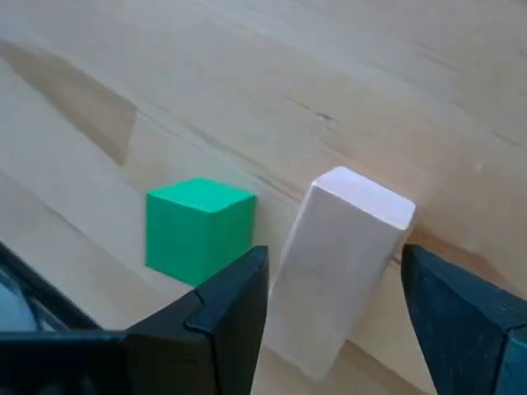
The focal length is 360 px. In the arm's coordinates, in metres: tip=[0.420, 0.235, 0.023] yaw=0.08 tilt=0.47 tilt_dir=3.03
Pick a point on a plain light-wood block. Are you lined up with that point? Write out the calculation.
Plain light-wood block: at (356, 215)
Spot straight below the gripper: (340, 258)
Error right in the picture ≈ 0.006 m
Error up in the picture ≈ 0.016 m
Picture right, in the arm's axes = (cos(yaw), sin(yaw)) = (cos(0.08), sin(0.08)) = (0.997, 0.080)
Picture up, in the arm's axes = (-sin(yaw), cos(yaw)) = (-0.080, 0.997)
Move = error right · picture right + error up · picture up = 0.006 · (0.997, 0.080) + 0.016 · (-0.080, 0.997) = (0.005, 0.016) m
New position = tip + move = (0.420, 0.235) + (0.005, 0.016) = (0.425, 0.251) m
Distance to move = √(0.005² + 0.016²) = 0.017 m
Lined up (within 0.02 m)? 0.017 < 0.02, so yes
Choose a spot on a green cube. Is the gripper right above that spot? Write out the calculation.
Green cube: at (200, 210)
Spot straight below the gripper: (340, 258)
Error right in the picture ≈ -0.048 m
Error up in the picture ≈ 0.011 m
Picture right, in the arm's axes = (cos(yaw), sin(yaw)) = (cos(0.08), sin(0.08)) = (0.997, 0.080)
Picture up, in the arm's axes = (-sin(yaw), cos(yaw)) = (-0.080, 0.997)
Move = error right · picture right + error up · picture up = -0.048 · (0.997, 0.080) + 0.011 · (-0.080, 0.997) = (-0.049, 0.007) m
New position = tip + move = (0.420, 0.235) + (-0.049, 0.007) = (0.371, 0.242) m
Distance to move = √((-0.049)² + 0.007²) = 0.049 m
Lined up (within 0.02 m)? 0.049 ≥ 0.02, so no
